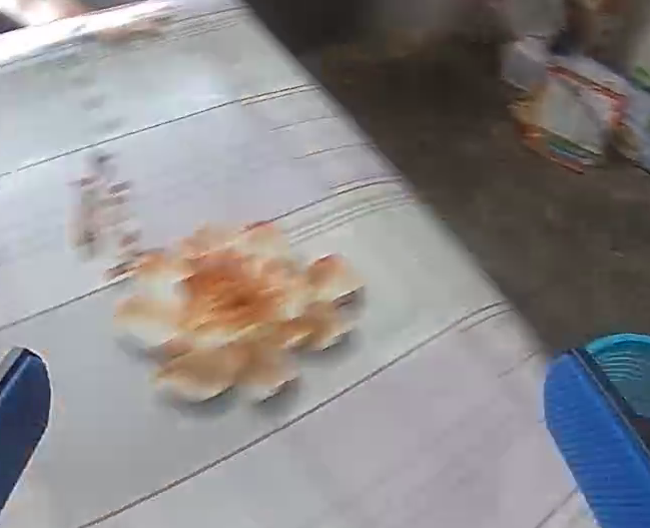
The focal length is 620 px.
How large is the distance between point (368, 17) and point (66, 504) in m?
1.398

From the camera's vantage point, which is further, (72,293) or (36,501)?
(72,293)

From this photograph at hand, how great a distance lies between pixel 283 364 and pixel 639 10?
162.1cm

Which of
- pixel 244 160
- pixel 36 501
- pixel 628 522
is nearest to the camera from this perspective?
pixel 628 522

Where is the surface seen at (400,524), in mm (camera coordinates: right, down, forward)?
(30, 103, 227)

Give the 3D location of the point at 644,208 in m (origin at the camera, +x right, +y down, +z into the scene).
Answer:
(0.654, -0.096, 1.138)

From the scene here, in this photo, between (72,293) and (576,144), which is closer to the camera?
(72,293)

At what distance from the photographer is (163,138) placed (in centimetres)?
34.5

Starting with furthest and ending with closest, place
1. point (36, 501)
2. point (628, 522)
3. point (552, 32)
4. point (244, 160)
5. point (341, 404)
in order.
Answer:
point (552, 32), point (244, 160), point (341, 404), point (36, 501), point (628, 522)

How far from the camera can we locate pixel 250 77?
1.306 feet

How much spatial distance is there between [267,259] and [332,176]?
0.243 feet

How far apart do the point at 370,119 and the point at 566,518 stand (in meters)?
1.012

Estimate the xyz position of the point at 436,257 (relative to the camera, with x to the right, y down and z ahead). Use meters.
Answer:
(0.059, -0.003, 0.326)

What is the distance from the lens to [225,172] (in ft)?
1.101

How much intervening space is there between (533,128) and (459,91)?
187mm

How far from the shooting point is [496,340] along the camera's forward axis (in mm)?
297

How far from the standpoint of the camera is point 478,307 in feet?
1.017

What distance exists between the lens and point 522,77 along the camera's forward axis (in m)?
1.315

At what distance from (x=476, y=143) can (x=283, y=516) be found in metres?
1.058

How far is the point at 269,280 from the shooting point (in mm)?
293

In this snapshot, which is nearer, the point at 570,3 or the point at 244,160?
the point at 244,160

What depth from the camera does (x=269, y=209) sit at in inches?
12.73

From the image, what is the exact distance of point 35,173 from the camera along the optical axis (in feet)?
1.016
